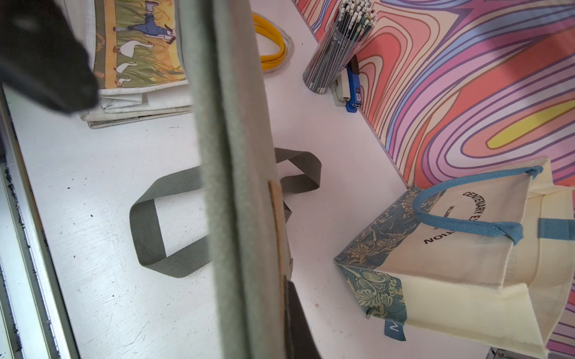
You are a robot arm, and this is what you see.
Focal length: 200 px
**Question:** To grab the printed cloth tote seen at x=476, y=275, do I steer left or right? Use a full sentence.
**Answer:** Aligning the TCP with the printed cloth tote seen at x=476, y=275 requires a shift to the right.

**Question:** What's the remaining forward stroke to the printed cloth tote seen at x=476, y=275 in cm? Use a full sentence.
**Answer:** Depth-wise, along the approach, the printed cloth tote seen at x=476, y=275 lies in front of the fingers by 9.5 centimetres.

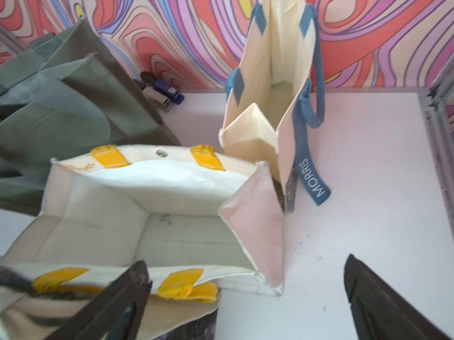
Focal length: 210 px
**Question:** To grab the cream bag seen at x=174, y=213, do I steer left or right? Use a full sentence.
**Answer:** Aligning the TCP with the cream bag seen at x=174, y=213 requires a shift to the left.

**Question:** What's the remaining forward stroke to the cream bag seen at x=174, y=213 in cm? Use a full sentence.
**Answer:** Depth-wise, along the approach, the cream bag seen at x=174, y=213 lies in front of the fingers by 30.5 centimetres.

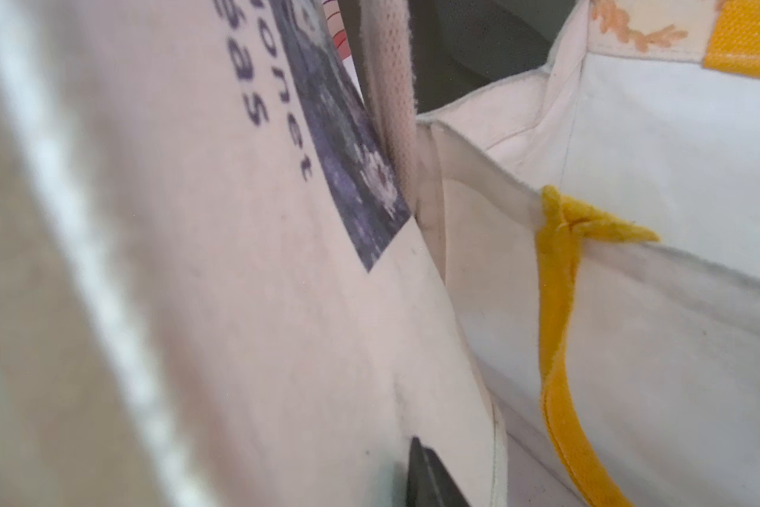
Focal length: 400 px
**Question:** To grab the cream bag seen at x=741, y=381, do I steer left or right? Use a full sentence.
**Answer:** Aligning the TCP with the cream bag seen at x=741, y=381 requires a shift to the right.

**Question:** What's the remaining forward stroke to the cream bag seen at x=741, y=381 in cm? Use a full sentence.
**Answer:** Depth-wise, along the approach, the cream bag seen at x=741, y=381 lies in front of the fingers by 3.1 centimetres.

